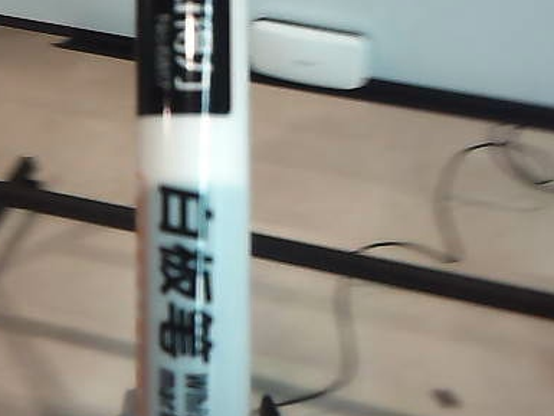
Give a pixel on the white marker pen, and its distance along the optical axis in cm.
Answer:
(189, 173), 7.7 cm

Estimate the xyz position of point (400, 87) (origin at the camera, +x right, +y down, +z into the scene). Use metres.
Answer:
(0.134, -0.131, 0.703)

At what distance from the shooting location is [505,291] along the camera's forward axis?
3.089 feet

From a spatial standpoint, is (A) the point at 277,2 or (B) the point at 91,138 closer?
(A) the point at 277,2

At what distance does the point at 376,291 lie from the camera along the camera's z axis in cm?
132.8

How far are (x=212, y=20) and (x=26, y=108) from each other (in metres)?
1.773

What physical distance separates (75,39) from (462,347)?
0.880 meters

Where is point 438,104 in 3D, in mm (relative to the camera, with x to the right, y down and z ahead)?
(173, -111, 700)

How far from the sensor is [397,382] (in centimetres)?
120.7

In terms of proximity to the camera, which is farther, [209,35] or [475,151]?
[475,151]

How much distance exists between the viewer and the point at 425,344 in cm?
125.1

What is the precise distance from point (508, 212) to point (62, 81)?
1202 millimetres

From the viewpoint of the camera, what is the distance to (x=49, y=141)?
5.327ft

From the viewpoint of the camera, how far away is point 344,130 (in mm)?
1628

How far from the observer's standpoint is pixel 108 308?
1316 millimetres

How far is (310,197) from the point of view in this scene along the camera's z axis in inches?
58.66

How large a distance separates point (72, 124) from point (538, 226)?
1141mm

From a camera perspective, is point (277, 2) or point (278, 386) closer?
point (277, 2)
